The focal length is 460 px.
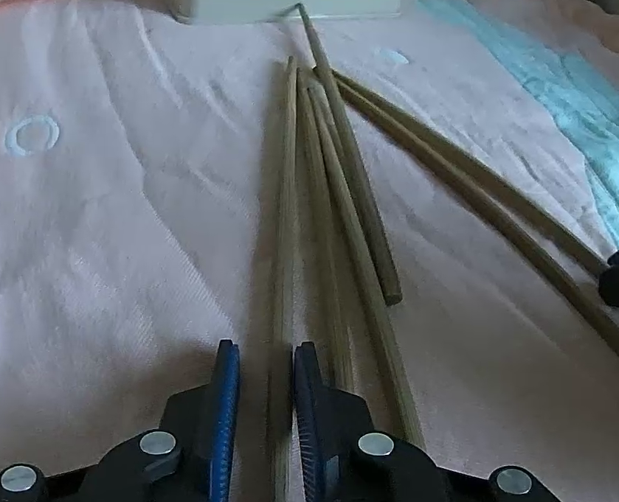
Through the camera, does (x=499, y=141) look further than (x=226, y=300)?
Yes

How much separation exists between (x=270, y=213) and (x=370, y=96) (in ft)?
0.348

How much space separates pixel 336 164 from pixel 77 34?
192 millimetres

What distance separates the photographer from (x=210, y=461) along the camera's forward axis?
0.229 feet

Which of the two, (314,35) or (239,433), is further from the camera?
(314,35)

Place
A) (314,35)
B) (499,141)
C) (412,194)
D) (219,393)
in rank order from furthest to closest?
(314,35), (499,141), (412,194), (219,393)

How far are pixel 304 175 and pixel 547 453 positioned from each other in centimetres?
14.0

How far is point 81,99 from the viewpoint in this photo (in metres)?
0.192

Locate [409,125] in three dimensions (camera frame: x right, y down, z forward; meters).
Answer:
(0.052, -0.064, 0.223)

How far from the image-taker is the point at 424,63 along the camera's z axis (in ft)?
0.939

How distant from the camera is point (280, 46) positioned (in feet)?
0.857

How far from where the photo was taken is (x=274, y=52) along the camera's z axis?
25.2cm

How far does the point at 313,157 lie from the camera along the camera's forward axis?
190mm

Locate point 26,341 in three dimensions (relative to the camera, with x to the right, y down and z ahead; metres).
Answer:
(-0.083, 0.028, 0.114)

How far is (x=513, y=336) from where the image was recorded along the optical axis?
0.153 metres

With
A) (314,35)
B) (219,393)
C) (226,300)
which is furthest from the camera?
(314,35)

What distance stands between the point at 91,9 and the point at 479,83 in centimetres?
27.8

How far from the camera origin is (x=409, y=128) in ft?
0.731

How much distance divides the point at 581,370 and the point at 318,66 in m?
0.202

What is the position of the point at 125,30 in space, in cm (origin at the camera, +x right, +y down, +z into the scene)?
(-11.3, -14.0, 24.6)

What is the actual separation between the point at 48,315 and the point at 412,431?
114mm

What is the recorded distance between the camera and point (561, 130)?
27.0 centimetres

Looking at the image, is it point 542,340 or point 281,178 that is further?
point 281,178
